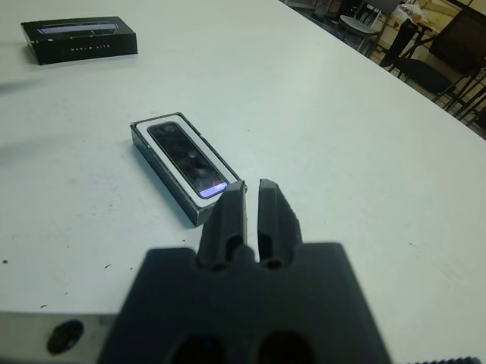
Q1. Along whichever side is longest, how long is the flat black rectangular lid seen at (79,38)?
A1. 11.1 cm

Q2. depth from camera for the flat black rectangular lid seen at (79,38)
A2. 24.4 cm

